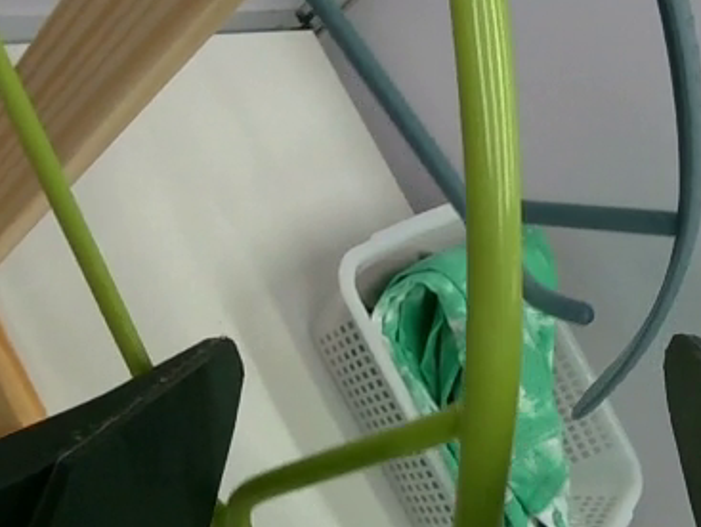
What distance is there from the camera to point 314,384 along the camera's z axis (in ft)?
2.172

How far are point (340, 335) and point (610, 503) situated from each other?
0.323 metres

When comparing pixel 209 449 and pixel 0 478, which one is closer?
pixel 0 478

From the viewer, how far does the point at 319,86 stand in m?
0.837

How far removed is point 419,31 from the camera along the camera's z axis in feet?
2.740

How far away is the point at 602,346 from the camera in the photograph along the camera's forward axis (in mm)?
800

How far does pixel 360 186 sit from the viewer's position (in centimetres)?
81.2

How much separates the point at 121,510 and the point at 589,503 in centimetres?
70.7

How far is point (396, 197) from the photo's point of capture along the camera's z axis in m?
0.845

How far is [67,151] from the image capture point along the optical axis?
31.5cm

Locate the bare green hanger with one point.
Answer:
[486, 184]

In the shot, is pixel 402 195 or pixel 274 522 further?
pixel 402 195

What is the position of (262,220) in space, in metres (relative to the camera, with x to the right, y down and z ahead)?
(-0.079, -0.039, 0.702)

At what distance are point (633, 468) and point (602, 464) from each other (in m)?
0.031

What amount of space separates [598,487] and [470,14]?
743mm

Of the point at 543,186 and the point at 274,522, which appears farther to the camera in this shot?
the point at 543,186

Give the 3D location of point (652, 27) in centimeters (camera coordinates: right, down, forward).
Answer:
(28.6, -22.4, 67.6)

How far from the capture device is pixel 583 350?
32.13 inches
